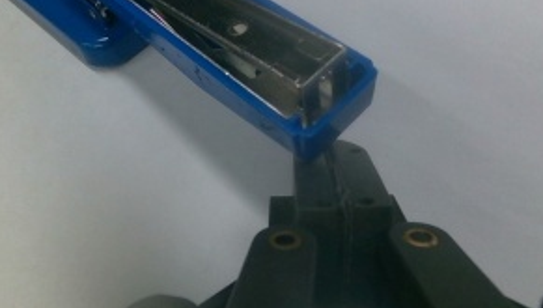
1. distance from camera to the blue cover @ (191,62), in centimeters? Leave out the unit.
10.6
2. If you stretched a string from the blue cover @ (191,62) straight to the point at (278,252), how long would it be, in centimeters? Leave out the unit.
6.1
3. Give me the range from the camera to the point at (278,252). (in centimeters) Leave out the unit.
6.6
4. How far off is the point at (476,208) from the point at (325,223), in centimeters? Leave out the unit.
6.1
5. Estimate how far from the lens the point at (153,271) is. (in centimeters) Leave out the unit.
11.2
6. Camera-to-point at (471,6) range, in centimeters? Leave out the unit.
14.4
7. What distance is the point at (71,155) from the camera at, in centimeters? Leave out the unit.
12.8
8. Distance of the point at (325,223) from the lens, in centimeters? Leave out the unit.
7.6
